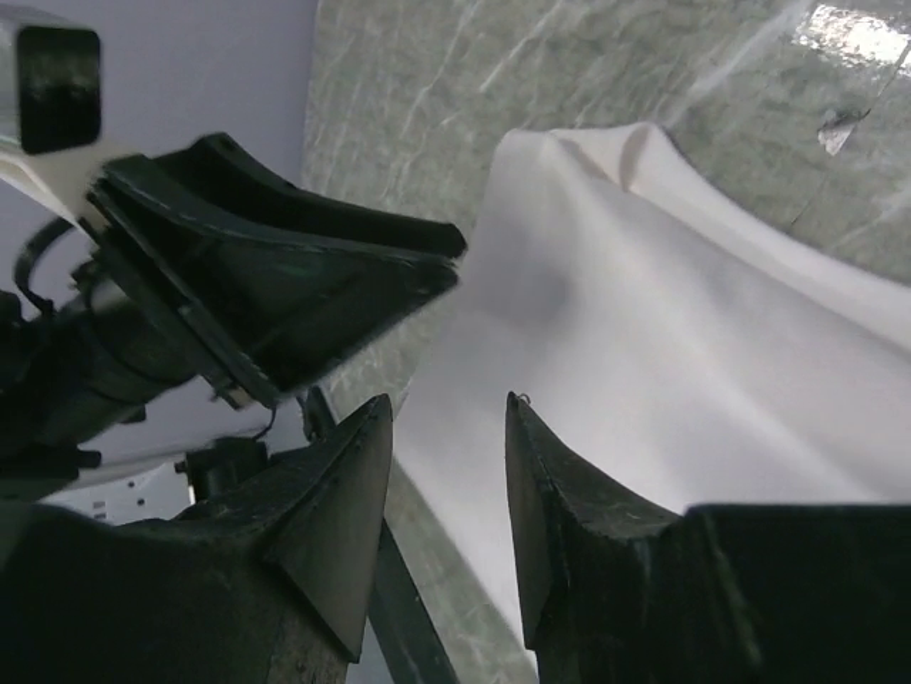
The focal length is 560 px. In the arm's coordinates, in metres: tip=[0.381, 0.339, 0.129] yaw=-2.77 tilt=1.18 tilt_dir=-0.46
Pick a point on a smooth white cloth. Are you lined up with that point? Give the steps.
Smooth white cloth: at (713, 359)
Spot straight below the gripper: (710, 369)
Gap right in the image ≈ 0.001 m
Gap up in the image ≈ 0.004 m
Image right, in the arm's axes = (cos(yaw), sin(yaw)) = (cos(-2.77), sin(-2.77)) = (-0.932, -0.363)
Image up, in the arm's axes = (-sin(yaw), cos(yaw)) = (0.363, -0.932)
Move = gap right * image right + gap up * image up = 0.001 * (-0.932, -0.363) + 0.004 * (0.363, -0.932) = (0.001, -0.004) m
Goal = tip + move = (0.381, 0.339) + (0.001, -0.004) = (0.382, 0.335) m
Length of the move = sqrt(0.001^2 + (-0.004)^2) = 0.004 m
Lined up (within 0.02 m)? 0.004 < 0.02, so yes
